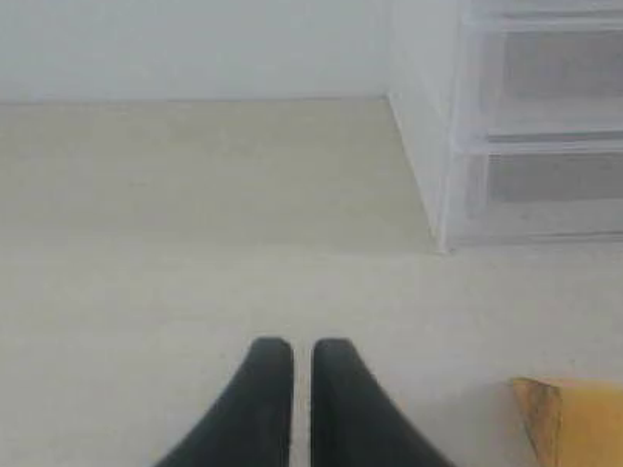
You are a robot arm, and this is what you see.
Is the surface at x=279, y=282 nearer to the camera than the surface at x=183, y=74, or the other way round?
The surface at x=279, y=282

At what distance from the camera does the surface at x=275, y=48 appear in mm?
About 636 millimetres

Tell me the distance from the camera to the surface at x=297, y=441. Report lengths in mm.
About 112 millimetres

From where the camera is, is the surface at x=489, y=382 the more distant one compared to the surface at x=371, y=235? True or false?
False

